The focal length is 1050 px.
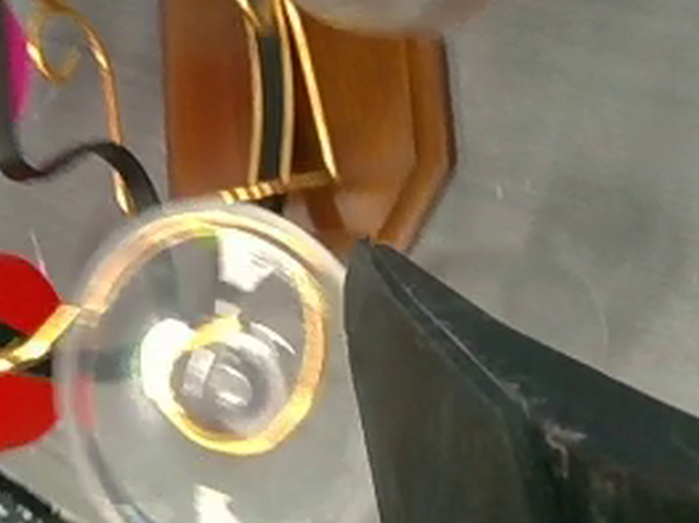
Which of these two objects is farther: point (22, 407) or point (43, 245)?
point (43, 245)

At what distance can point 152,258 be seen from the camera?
0.201 metres

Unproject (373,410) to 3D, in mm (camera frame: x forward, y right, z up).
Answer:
(138, 3, -18)

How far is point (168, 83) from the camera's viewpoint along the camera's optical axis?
0.501 meters

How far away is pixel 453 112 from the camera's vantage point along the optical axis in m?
0.450

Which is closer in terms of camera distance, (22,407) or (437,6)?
(437,6)

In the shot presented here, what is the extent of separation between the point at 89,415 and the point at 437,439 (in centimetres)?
11.5

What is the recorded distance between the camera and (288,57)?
1.491ft

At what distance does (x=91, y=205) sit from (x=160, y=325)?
33.9cm

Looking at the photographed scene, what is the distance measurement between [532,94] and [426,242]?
0.246ft

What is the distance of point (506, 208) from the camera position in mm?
442

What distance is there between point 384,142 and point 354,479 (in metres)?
0.274

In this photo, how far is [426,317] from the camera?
0.115m

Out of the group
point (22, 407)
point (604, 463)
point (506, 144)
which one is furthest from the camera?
point (506, 144)

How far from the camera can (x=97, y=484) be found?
20.6cm

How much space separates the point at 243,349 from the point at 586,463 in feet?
0.425

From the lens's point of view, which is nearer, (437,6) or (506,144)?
(437,6)

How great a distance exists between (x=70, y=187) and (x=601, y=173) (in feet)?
0.862

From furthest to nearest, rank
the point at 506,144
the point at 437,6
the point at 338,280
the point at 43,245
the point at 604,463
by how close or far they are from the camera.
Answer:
the point at 43,245
the point at 506,144
the point at 437,6
the point at 338,280
the point at 604,463

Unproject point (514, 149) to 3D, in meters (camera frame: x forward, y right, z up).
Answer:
(0.440, 0.065, 0.046)

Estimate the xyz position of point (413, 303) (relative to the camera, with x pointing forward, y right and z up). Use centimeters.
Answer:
(12.0, 0.7, -0.4)

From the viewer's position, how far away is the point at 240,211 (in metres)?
0.198

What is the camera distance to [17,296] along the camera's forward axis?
40.0 cm
